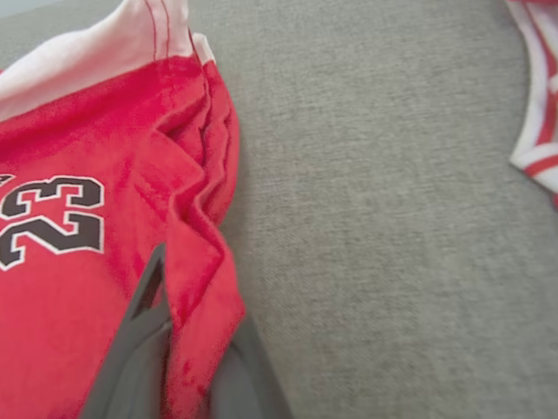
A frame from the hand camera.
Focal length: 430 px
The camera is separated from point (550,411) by 10.1 cm.
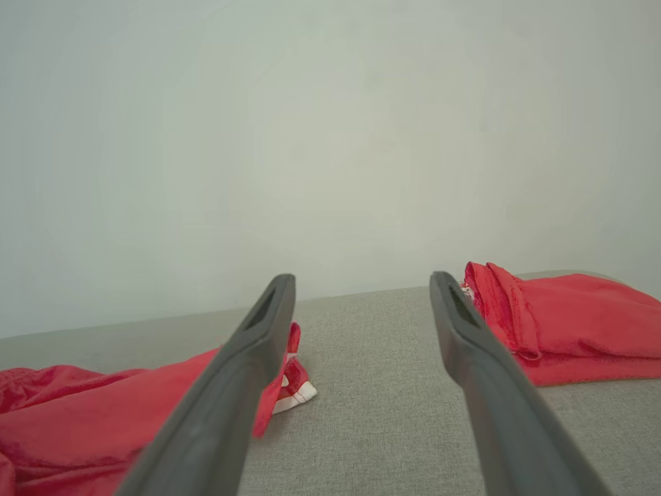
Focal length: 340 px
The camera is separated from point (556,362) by 25.6 cm.
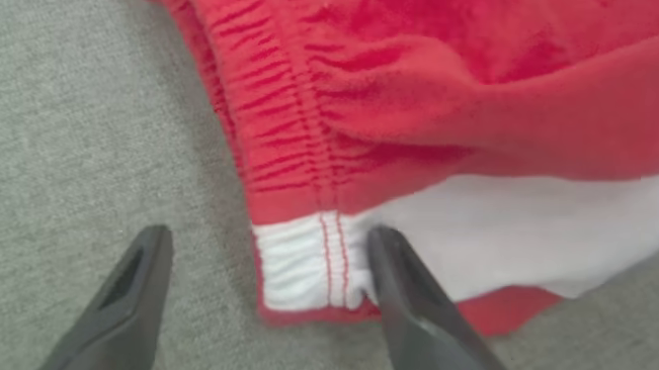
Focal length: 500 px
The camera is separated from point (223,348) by 10.3 cm.
